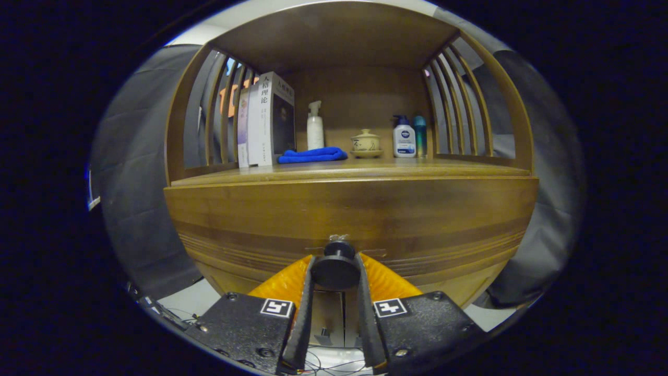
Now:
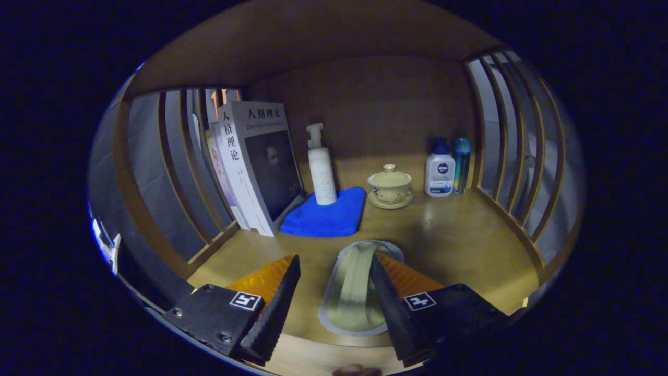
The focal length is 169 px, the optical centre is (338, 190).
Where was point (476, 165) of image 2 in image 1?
[433, 138]
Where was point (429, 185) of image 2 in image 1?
[396, 146]
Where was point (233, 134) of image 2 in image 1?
[268, 88]
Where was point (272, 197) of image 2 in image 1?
[277, 138]
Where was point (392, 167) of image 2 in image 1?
[368, 130]
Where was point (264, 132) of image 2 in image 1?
[283, 98]
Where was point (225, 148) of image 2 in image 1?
[257, 97]
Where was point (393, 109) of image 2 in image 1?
[369, 98]
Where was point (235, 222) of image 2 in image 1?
[236, 162]
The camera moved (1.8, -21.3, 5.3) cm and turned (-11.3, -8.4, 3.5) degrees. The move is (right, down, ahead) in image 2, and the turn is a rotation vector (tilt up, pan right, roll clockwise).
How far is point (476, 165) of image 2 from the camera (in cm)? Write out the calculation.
Same point in image 1: (433, 138)
Lens distortion: too large to triangulate
Estimated depth ≈ 27.9 cm
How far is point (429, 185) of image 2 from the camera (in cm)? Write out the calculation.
Same point in image 1: (396, 146)
Lens distortion: too large to triangulate
Estimated depth ≈ 31.5 cm
